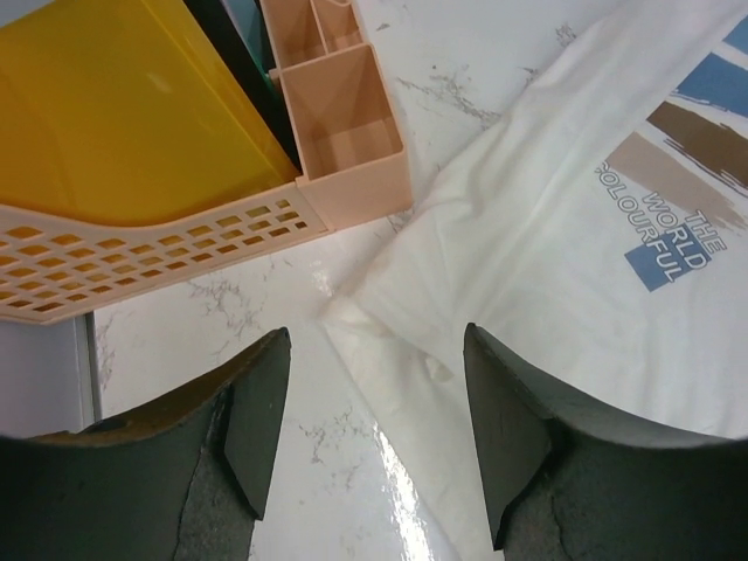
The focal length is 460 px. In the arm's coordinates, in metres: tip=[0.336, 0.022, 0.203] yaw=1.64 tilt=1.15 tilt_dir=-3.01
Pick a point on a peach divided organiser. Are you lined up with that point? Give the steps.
Peach divided organiser: at (339, 129)
Spot straight below the gripper: (418, 376)
Error right in the image: about -0.056 m
Error up in the image: about 0.191 m
Image right, in the arm's axes = (cos(yaw), sin(yaw)) = (cos(1.64), sin(1.64)) = (-0.069, 0.998)
Image up, in the arm's axes = (-sin(yaw), cos(yaw)) = (-0.998, -0.069)
Move = error right * image right + error up * image up = -0.056 * (-0.069, 0.998) + 0.191 * (-0.998, -0.069) = (-0.187, -0.069) m
Target = tip + move = (0.336, 0.022) + (-0.187, -0.069) = (0.149, -0.047) m
Distance to move = sqrt((-0.187)^2 + (-0.069)^2) = 0.199 m
Lined up (within 0.02 m)? 0.199 >= 0.02, so no
